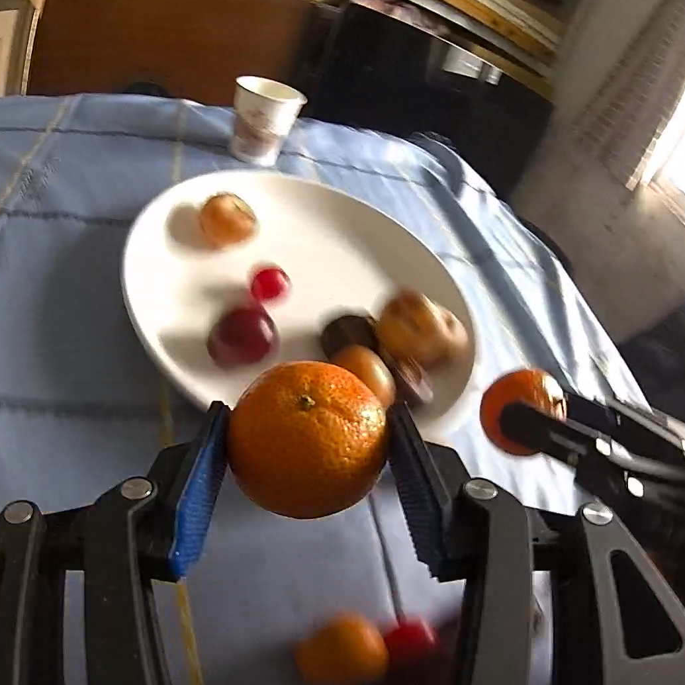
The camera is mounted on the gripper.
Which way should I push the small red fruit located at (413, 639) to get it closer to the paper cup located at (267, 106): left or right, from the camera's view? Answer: left
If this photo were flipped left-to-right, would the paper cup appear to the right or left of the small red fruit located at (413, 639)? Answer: right
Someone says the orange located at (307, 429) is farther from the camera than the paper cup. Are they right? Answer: no
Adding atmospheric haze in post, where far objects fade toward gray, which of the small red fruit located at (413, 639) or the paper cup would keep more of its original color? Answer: the small red fruit
